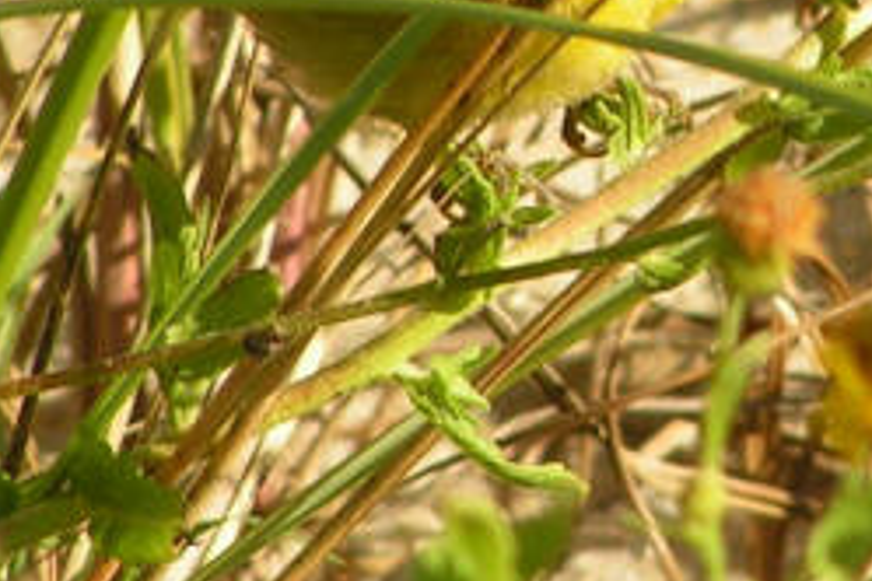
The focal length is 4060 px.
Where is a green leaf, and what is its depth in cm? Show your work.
Pixel: (467, 428)
Edges: (404, 369), (579, 498)
Apparent span = sqrt((579 - 404)^2 + (498 - 369)^2) = 217 px
Actual span: about 2.1 cm
Distance from the camera = focal length * actual span / apparent span = 4060 * 2.1 / 217 = 39.3 cm
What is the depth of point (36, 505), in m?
0.404
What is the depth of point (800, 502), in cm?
57.6
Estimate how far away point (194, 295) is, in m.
0.404
